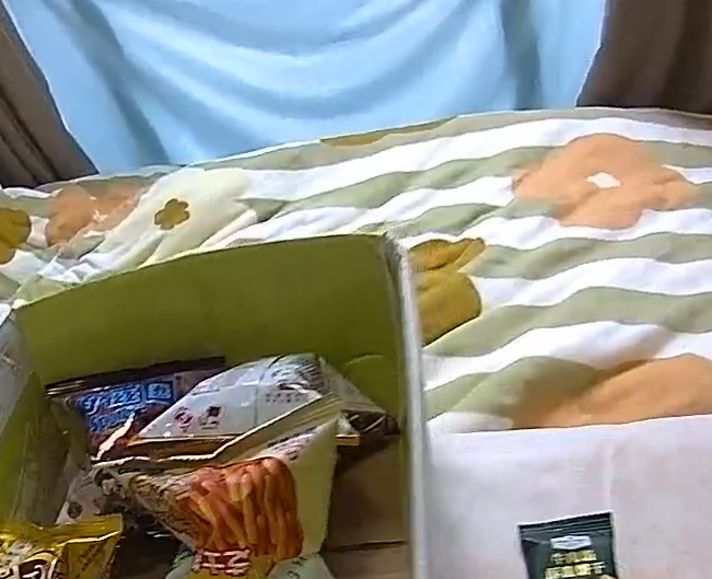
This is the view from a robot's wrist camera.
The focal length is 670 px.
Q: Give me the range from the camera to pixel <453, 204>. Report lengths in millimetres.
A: Its depth is about 1014 millimetres.
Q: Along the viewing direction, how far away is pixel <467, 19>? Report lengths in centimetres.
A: Maybe 139.2 centimetres.
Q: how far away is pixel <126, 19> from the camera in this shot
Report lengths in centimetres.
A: Maybe 140.4 centimetres.
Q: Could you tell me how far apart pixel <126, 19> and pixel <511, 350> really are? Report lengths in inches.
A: Around 46.9 inches.
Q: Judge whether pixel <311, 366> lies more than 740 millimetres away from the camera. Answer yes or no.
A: No.
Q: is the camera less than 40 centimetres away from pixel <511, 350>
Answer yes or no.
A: No.
